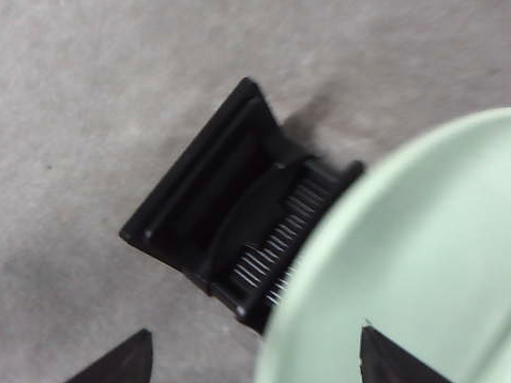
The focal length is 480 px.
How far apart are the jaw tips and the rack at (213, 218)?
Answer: Measured at the fingertips, my distance to the rack at (213, 218) is 183mm.
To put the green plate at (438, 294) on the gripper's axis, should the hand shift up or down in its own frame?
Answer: For pointing at the green plate at (438, 294), the required vertical shift in the end effector's frame is down.
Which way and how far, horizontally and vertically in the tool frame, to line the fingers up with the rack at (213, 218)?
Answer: In the gripper's frame, pointing the fingers straight at the rack at (213, 218) calls for a shift of 26mm to the left and 31mm down.
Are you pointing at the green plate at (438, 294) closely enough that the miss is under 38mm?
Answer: no
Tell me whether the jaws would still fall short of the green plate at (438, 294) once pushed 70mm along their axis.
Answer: yes
